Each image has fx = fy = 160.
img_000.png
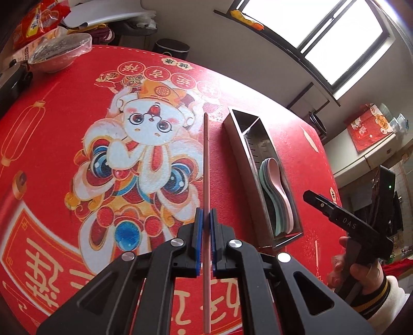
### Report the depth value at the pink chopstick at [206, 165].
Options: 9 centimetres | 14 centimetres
14 centimetres

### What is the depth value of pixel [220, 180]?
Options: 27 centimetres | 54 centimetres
27 centimetres

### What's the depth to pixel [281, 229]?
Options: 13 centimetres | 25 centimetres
25 centimetres

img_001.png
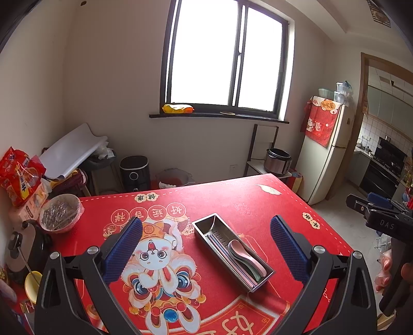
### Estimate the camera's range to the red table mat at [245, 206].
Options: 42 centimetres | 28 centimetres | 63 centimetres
63 centimetres

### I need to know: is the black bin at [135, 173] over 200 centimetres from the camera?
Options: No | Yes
No

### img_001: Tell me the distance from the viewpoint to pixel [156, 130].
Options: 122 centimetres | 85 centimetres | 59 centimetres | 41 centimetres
122 centimetres

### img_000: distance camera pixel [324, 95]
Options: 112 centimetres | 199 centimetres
112 centimetres

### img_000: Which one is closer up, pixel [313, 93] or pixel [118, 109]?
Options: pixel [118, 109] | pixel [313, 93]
pixel [118, 109]

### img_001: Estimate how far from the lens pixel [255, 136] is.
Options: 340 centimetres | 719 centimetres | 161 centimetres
161 centimetres

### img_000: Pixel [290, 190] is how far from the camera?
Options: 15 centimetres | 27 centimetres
27 centimetres

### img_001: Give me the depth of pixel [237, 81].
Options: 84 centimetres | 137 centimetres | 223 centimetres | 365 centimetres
137 centimetres

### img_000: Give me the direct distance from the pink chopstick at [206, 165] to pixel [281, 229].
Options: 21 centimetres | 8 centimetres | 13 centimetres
21 centimetres

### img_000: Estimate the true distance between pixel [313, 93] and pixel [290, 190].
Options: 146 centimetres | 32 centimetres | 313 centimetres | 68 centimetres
146 centimetres

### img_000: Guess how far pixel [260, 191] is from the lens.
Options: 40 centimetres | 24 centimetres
24 centimetres

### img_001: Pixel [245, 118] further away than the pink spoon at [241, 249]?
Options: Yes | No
Yes

